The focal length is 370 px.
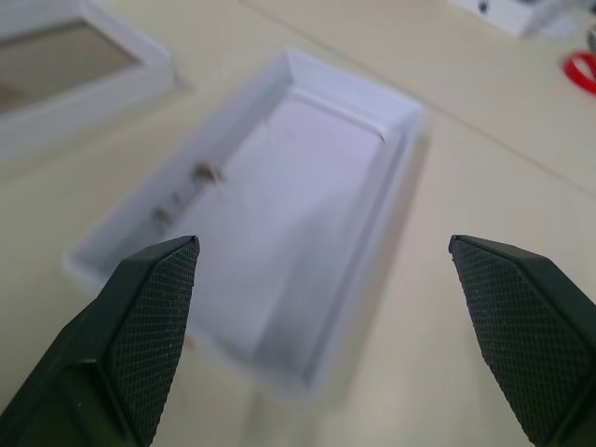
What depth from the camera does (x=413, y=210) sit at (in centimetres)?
20.9

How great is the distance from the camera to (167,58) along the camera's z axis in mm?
233

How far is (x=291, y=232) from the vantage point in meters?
0.184

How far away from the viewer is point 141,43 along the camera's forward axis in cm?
24.6

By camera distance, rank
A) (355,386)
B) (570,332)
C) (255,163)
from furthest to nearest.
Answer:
(255,163) → (355,386) → (570,332)

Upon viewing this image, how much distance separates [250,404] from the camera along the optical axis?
135 mm

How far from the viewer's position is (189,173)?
19.2 centimetres

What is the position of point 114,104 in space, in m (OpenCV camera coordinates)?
(-0.104, -0.069, 0.211)

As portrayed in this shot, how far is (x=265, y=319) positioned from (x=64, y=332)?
0.101m

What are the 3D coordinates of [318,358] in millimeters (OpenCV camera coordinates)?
(10, 56, 150)

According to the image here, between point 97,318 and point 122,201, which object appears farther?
point 122,201

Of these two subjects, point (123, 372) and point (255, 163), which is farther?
point (255, 163)

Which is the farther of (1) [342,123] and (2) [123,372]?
(1) [342,123]

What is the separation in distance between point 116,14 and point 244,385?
273 millimetres

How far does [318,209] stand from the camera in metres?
0.196

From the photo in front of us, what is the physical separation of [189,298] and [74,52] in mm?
225

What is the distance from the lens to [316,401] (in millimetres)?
141

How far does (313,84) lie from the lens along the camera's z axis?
0.247 m

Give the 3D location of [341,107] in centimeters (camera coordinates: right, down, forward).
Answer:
(3.2, -7.8, 24.6)

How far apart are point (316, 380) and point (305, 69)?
0.639 feet

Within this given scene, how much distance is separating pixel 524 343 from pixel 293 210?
0.133 meters

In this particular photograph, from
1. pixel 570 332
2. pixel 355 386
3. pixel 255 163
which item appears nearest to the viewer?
pixel 570 332

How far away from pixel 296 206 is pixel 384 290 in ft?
0.201
